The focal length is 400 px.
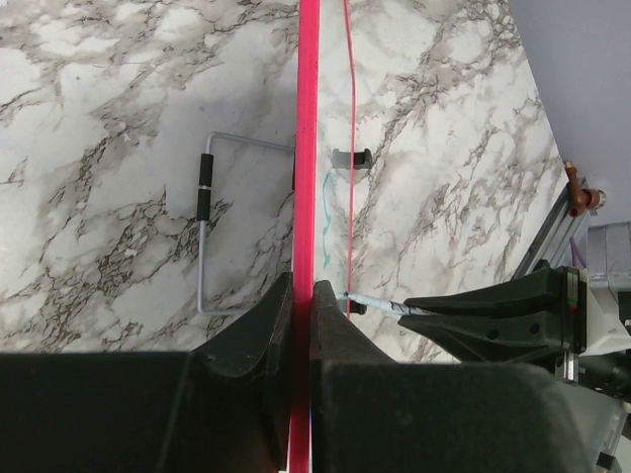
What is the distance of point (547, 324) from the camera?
24.7 centimetres

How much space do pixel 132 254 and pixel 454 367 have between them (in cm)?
30.6

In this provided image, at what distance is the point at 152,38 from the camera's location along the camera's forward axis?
12.06 inches

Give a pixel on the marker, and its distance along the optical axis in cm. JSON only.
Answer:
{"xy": [371, 301], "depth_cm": 35.6}

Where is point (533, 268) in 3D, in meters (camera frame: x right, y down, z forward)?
(0.367, 0.054, 0.659)

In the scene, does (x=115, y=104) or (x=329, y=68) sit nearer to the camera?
(x=115, y=104)

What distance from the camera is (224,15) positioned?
1.117ft

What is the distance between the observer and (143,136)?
0.304 meters

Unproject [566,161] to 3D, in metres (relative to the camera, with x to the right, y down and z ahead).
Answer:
(0.474, -0.142, 0.737)

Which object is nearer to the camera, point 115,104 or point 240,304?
point 115,104

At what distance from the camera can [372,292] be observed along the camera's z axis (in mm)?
446

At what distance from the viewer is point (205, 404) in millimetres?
36

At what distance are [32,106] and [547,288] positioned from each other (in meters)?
0.364

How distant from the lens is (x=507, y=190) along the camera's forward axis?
607mm

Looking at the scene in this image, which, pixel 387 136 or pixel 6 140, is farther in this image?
pixel 387 136

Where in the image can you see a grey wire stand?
[201,265]

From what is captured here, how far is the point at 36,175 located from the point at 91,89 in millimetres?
72

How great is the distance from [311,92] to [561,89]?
71.1 centimetres

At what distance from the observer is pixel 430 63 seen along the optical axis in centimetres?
49.7
